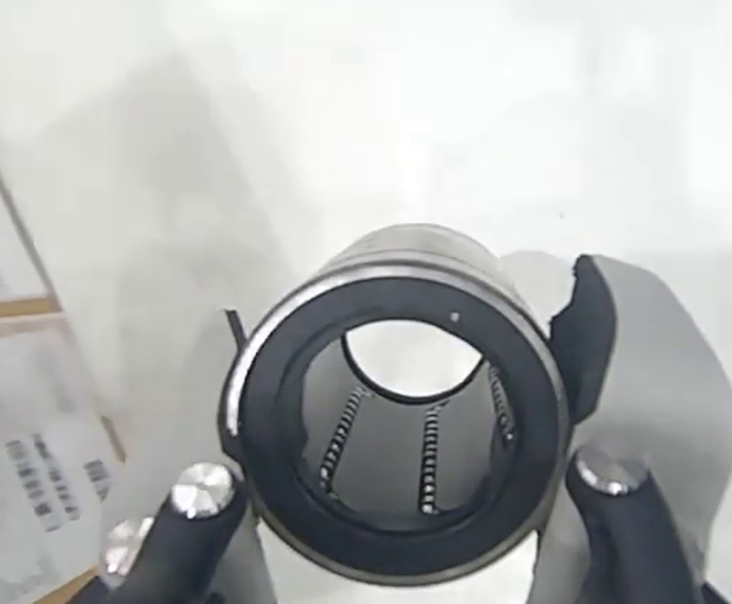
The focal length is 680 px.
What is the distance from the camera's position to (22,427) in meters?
0.27

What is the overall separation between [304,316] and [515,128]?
16.3cm

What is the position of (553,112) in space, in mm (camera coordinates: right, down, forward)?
(62, -65, 229)

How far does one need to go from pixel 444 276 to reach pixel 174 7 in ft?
0.79

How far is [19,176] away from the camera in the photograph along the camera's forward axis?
1.058 feet

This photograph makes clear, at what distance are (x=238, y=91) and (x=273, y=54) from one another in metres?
0.02

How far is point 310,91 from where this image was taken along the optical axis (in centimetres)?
26.4

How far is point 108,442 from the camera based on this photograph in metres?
0.30

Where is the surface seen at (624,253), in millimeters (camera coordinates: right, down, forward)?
(86, -16, 224)

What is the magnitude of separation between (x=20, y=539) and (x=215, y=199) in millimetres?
147

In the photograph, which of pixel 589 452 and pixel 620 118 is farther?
pixel 620 118

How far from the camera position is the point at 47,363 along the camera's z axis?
0.967 feet

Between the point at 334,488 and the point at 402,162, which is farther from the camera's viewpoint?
the point at 402,162

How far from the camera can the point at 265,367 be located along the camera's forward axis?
3.87 inches

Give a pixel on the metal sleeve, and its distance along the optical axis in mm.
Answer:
[401,434], 128 mm

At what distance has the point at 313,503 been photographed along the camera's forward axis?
9.9 centimetres

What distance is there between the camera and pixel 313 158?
266mm

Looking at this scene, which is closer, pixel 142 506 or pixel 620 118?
pixel 142 506
